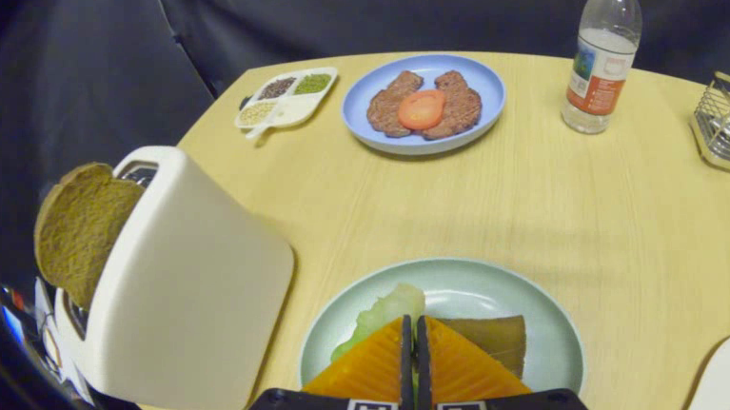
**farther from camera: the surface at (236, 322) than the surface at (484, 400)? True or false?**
True.

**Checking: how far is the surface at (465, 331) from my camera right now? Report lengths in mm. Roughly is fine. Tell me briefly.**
Looks like 186 mm.

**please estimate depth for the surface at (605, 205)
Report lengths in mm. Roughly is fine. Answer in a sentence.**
The camera is 220 mm from the surface at (605, 205).

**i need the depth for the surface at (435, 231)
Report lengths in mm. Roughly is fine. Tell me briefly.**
Looks like 265 mm.

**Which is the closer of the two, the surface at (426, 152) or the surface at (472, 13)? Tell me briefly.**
Closer: the surface at (426, 152)

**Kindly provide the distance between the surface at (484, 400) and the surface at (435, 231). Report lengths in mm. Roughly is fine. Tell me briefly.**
Estimated: 208 mm.

